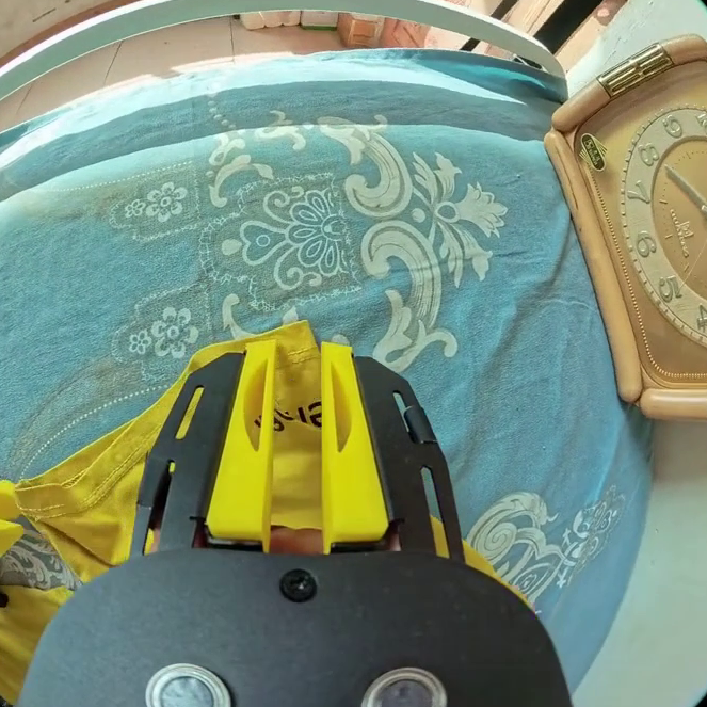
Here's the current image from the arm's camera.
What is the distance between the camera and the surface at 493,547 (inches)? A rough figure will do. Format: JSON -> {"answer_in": 11}
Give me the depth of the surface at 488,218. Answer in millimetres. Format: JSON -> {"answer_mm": 314}
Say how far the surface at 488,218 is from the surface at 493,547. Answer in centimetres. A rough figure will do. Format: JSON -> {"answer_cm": 37}
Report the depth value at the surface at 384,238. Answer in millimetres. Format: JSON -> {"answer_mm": 284}
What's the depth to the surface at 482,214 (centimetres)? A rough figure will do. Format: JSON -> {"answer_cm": 31}
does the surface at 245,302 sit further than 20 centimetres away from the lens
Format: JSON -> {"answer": true}
